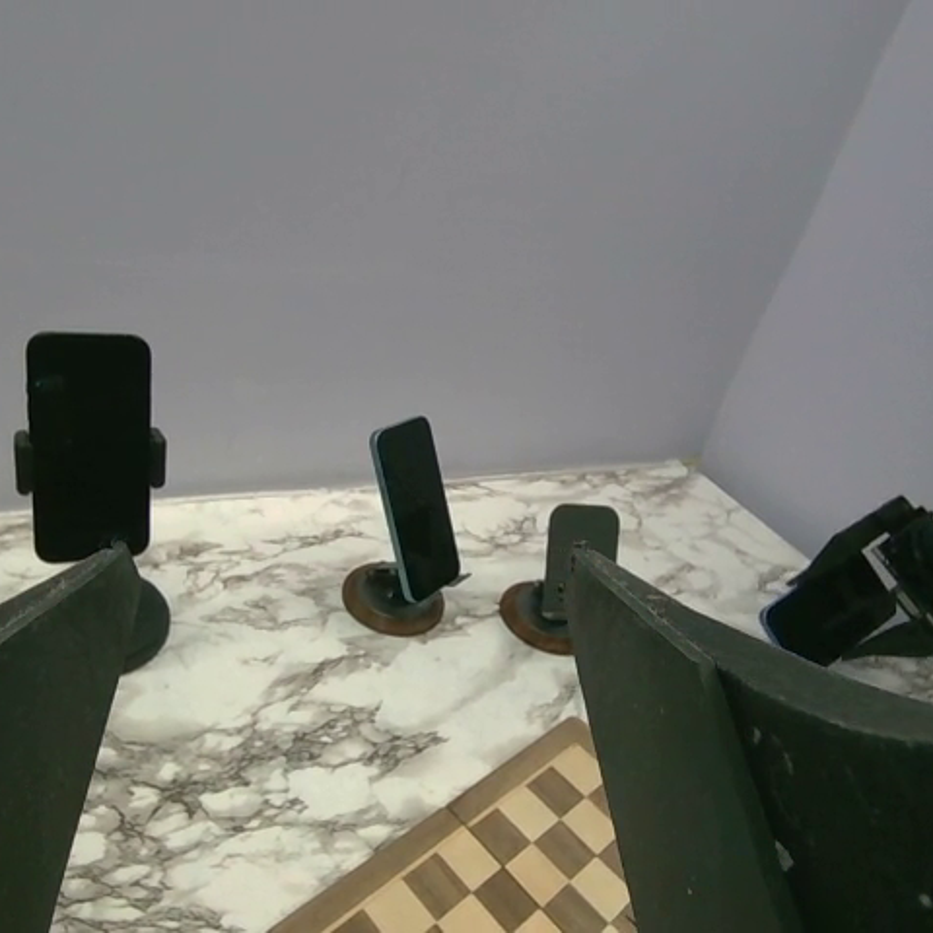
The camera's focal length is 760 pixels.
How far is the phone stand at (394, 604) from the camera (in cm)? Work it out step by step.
Physical size ≈ 9.1 cm
Edge pixels: (347, 576), (432, 627)
Size in the image = sqrt((432 - 347)^2 + (627 - 576)^2) = 99 px
Depth = focal length * physical size / size in the image = 760 * 9.1 / 99 = 69.9 cm
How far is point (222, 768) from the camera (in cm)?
51.7
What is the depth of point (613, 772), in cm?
12.1
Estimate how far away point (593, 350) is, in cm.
88.9
